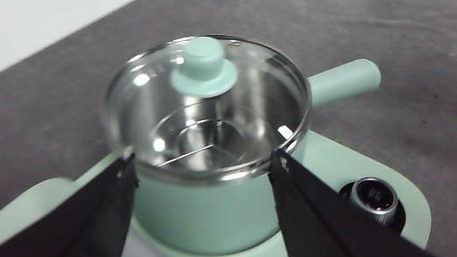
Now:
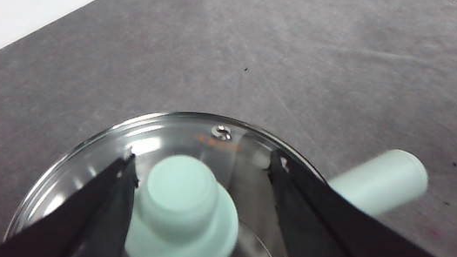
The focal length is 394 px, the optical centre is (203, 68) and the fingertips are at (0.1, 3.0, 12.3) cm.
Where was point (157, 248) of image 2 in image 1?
[189, 83]
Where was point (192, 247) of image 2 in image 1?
[209, 82]
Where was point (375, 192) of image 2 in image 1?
[336, 85]
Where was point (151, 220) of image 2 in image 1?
[186, 67]
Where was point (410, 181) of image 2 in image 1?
[367, 79]
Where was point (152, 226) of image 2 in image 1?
[187, 74]
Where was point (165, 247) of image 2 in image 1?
[194, 82]
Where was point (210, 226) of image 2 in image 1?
[219, 75]
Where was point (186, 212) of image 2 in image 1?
[205, 59]
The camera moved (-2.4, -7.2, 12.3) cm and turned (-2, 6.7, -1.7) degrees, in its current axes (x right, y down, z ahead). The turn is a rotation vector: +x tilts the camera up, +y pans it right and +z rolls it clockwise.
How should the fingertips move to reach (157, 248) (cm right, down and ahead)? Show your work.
In image 1: (189, 83)
Lens distortion: small
Without the rotation = (189, 83) rotated by (2, -6.7, 1.7) degrees = (142, 68)
Disparity in y = 68 - 248 = -180 px
Pixels from centre = 68 - 68 = 0 px
Depth = (focal length * move down - pixels from centre * move ahead) / disparity = (394 * (-7.2) - 0 * 12.3) / (-180) = (-2836.8 - 0) / (-180) = -2836.8 / (-180) = 15.8 cm
Right of the camera = (x - centre x) * depth / focal length = (157 - 203) * 15.8 / 394 = -1.8 cm
Down from the camera = (y - centre y) * depth / focal length = (248 - 68) * 15.8 / 394 = 7.2 cm
Offset = (right, down, depth) - fingertips = (-1.8, 7.2, 15.8) - (0.1, 3.0, 12.3) = (-1.9, 4.2, 3.5) cm
If I closed now, would that point be between the fingertips? no
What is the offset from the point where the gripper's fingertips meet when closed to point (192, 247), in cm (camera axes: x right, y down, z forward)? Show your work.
In image 1: (209, 82)
Lens distortion: small
Without the rotation = (209, 82) rotated by (2, -6.7, 1.7) degrees = (163, 68)
Disparity in y = 68 - 247 = -179 px
Pixels from centre = 68 - 68 = 0 px
Depth = (focal length * move down - pixels from centre * move ahead) / disparity = (394 * (-7.2) - 0 * 12.3) / (-179) = (-2836.8 - 0) / (-179) = -2836.8 / (-179) = 15.8 cm
Right of the camera = (x - centre x) * depth / focal length = (192 - 203) * 15.8 / 394 = -0.4 cm
Down from the camera = (y - centre y) * depth / focal length = (247 - 68) * 15.8 / 394 = 7.2 cm
Offset = (right, down, depth) - fingertips = (-0.4, 7.2, 15.8) - (0.1, 3.0, 12.3) = (-0.5, 4.2, 3.5) cm
If I closed now, would that point be between the fingertips? no
